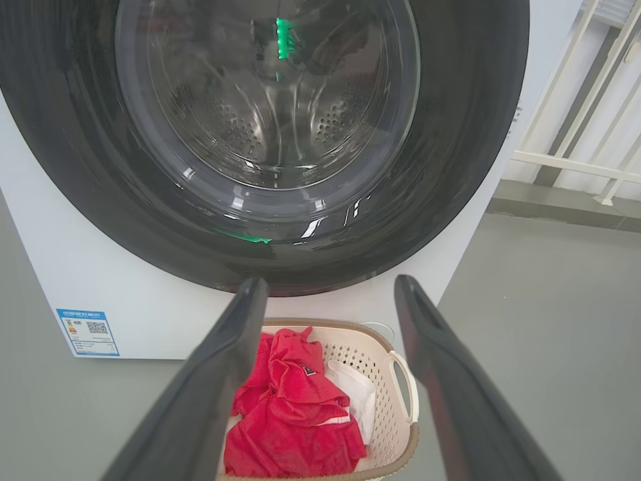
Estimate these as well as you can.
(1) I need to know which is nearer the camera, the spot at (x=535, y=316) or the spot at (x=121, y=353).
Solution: The spot at (x=121, y=353)
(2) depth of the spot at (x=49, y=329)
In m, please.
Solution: Around 0.52 metres
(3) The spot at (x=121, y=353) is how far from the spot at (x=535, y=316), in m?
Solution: Around 0.99 metres
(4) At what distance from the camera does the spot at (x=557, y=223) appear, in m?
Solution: Around 1.48 metres
